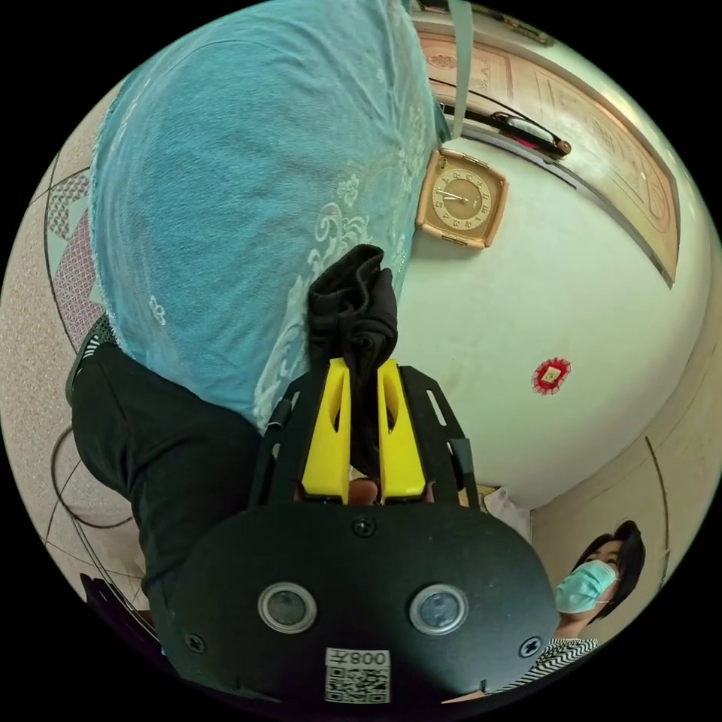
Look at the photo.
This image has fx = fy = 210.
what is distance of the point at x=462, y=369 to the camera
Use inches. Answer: It's roughly 49.3 in from the lens.
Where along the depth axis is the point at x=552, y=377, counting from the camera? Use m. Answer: Roughly 1.052 m from the viewpoint.
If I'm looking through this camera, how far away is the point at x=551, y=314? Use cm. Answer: 86.5 cm from the camera.
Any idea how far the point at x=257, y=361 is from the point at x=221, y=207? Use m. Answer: Around 0.120 m, point to point.
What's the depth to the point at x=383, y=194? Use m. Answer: Close to 0.314 m.
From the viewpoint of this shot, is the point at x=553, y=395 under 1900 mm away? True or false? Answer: True
